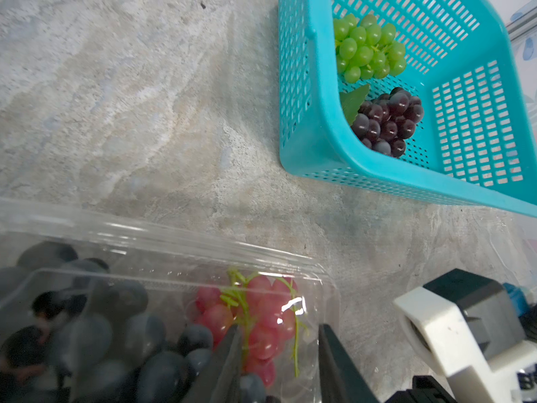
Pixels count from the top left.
> Tell me how far the end effector's fingertips are from the leaf at pixel (351, 99). Measure in centimeters. A rough figure will do. Tell me briefly.
17 centimeters, roughly.
> Tell me the gap between the fingertips and the teal perforated plastic basket at pixel (470, 160). Measure in centimeters. A rough figure will do. Tell me briefly.
37 centimeters in a straight line.
